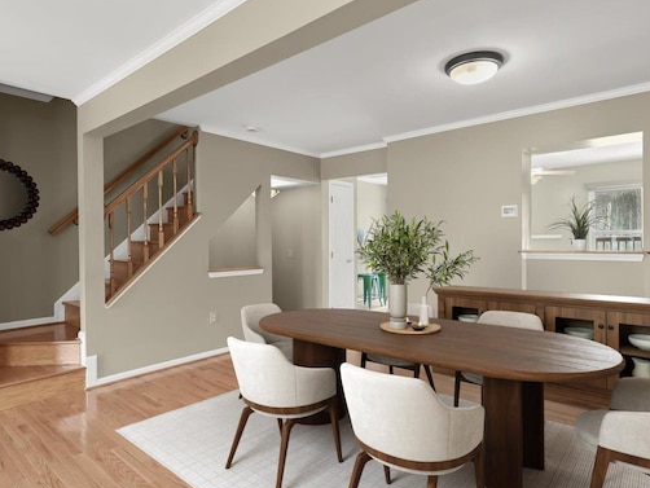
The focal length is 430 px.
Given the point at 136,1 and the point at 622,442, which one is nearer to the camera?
the point at 622,442

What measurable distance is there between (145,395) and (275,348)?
200cm

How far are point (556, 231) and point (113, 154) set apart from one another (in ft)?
23.3

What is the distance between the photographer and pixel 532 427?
231 centimetres

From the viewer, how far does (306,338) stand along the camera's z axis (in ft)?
8.03

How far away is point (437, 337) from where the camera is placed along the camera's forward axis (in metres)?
2.36

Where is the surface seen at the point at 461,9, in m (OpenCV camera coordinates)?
(0.74, -1.27, 2.40)

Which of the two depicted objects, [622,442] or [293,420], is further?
[293,420]

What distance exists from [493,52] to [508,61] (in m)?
0.23

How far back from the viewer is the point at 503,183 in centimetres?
431

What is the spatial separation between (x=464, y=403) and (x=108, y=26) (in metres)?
3.45

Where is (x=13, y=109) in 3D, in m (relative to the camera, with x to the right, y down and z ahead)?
(-3.07, -1.32, 4.26)

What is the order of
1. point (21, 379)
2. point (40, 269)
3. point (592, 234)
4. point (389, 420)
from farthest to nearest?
point (592, 234) > point (40, 269) > point (21, 379) > point (389, 420)

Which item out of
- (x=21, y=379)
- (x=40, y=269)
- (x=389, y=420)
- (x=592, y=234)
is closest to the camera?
(x=389, y=420)

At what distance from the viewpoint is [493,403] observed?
2.02 m

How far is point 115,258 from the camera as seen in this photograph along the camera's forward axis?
4851mm

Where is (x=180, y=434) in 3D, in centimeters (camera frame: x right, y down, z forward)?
(-96, 126, 275)

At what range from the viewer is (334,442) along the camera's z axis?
254 cm

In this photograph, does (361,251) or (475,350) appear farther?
(361,251)

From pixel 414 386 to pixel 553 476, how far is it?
135 cm

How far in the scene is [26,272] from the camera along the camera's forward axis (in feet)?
14.1

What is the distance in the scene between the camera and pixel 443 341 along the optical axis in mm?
2260

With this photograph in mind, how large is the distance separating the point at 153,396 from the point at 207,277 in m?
1.56
